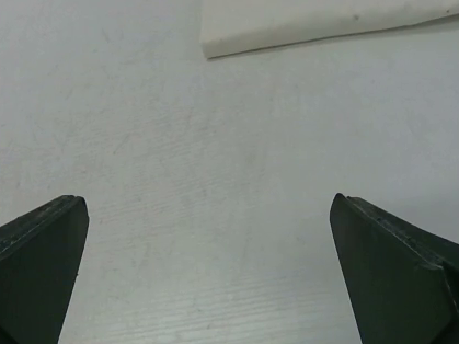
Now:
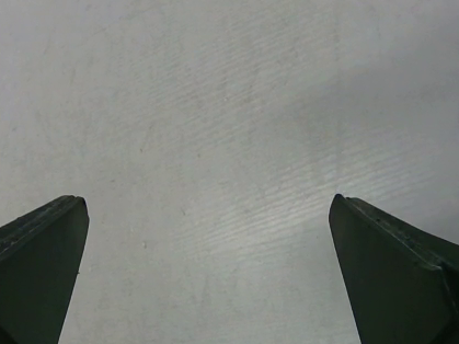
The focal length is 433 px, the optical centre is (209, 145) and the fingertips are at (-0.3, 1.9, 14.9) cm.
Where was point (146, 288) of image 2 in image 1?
[94, 254]
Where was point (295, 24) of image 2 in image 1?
[246, 87]
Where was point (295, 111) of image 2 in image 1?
[236, 139]
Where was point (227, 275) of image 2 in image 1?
[165, 246]
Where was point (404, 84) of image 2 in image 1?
[310, 132]
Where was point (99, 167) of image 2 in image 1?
[74, 161]
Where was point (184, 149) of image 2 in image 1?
[150, 155]
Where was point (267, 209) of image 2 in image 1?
[205, 203]
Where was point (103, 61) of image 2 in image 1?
[98, 88]
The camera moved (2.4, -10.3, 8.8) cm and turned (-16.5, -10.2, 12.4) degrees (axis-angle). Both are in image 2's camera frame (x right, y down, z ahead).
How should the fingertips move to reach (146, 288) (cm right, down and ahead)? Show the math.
Match in image 1: (94, 254)
Lens distortion: small
Corrected for the turn = (94, 254) rotated by (16.5, 10.2, -12.4) degrees = (187, 139)
Parallax in y = 139 - 288 = -149 px
Pixels from centre = 139 - 145 = -6 px
Depth = (focal length × move down - pixels from centre × move ahead) / parallax = (433 × (-10.3) - (-6) × 8.8) / (-149) = (-4459.9 - (-52.8)) / (-149) = -4407.1 / (-149) = 29.6 cm
Right of the camera = (x - centre x) × depth / focal length = (146 - 209) × 29.6 / 433 = -4.3 cm
Down from the camera = (y - centre y) × depth / focal length = (288 - 145) × 29.6 / 433 = 9.8 cm
From the fingertips = (right, down, depth) - fingertips = (-4.3, 9.8, 29.6) - (-0.3, 1.9, 14.9) = (-4.0, 7.9, 14.7) cm
Is that point where the fingertips would close? no
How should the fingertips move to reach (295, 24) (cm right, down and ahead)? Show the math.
Match in image 1: (246, 87)
Lens distortion: small
Corrected for the turn = (246, 87) rotated by (16.5, 10.2, -12.4) degrees = (303, -69)
Parallax in y = -69 - 24 = -93 px
Pixels from centre = -69 - 145 = -214 px
Depth = (focal length × move down - pixels from centre × move ahead) / parallax = (433 × (-10.3) - (-214) × 8.8) / (-93) = (-4459.9 - (-1883.2)) / (-93) = -2576.7 / (-93) = 27.7 cm
Right of the camera = (x - centre x) × depth / focal length = (295 - 209) × 27.7 / 433 = 5.5 cm
Down from the camera = (y - centre y) × depth / focal length = (24 - 145) × 27.7 / 433 = -7.7 cm
From the fingertips = (right, down, depth) - fingertips = (5.5, -7.7, 27.7) - (-0.3, 1.9, 14.9) = (5.8, -9.6, 12.8) cm
Is that point where the fingertips would close? no
